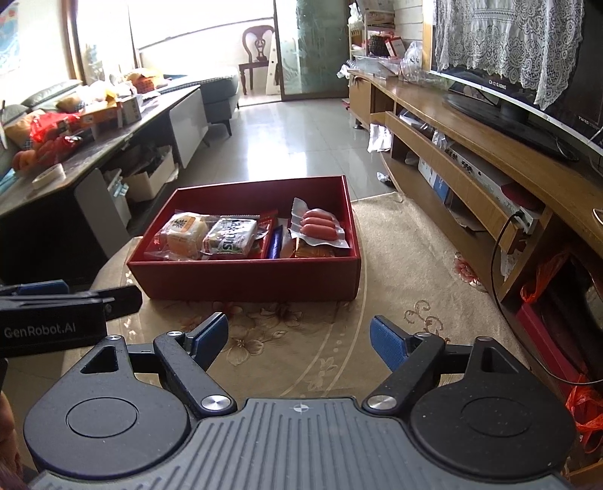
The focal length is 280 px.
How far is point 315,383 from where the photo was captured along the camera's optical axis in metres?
0.26

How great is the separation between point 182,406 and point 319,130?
5.796 feet

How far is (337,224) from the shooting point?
368mm

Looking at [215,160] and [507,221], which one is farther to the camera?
[215,160]

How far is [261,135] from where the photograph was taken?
164.2cm

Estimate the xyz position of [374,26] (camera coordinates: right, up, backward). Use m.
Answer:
(0.448, 1.376, -1.248)

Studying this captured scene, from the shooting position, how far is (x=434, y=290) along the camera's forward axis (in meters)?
0.32

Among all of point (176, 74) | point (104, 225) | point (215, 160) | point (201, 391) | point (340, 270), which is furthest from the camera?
point (176, 74)

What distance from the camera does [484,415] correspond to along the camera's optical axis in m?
0.04

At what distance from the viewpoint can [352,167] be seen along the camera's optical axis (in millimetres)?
1208

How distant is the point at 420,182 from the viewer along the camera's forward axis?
828mm

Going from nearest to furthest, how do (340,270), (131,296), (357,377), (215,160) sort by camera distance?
(131,296) < (357,377) < (340,270) < (215,160)

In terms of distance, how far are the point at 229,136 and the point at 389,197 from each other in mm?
1500

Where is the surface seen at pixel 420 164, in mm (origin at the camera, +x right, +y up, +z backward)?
(413, 308, -874)

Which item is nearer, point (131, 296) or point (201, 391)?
point (201, 391)

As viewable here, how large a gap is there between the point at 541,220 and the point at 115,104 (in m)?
1.14

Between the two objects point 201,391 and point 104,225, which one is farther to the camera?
point 104,225

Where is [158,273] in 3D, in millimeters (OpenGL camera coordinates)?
(-170, -24, -309)

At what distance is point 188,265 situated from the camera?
0.30m

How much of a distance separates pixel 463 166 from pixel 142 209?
0.93 meters

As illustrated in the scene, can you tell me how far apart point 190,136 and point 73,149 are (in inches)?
25.16

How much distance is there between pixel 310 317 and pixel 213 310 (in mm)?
119

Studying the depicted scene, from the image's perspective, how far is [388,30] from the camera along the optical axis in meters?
1.26
